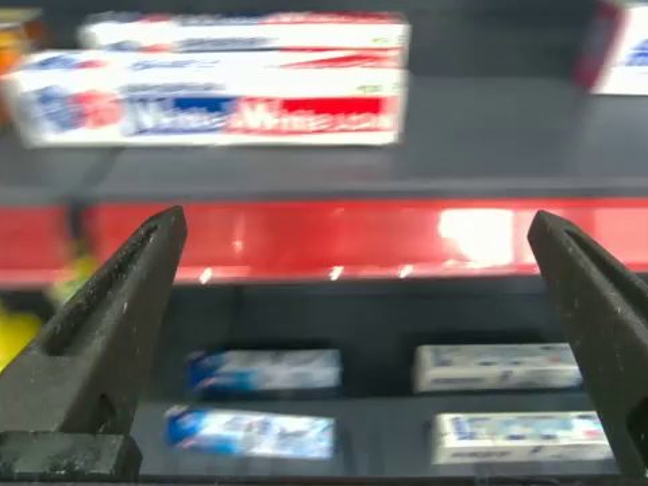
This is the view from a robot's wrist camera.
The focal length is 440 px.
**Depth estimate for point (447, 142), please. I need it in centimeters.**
It's about 26.7 centimeters away.

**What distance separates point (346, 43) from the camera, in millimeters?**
The depth is 299 millimeters.

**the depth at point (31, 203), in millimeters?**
220 millimeters or so.

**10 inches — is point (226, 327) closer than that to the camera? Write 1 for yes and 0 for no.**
0

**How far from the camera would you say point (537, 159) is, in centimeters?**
The camera is 25.5 centimeters from point (537, 159).

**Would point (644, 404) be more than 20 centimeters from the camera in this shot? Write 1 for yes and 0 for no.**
0

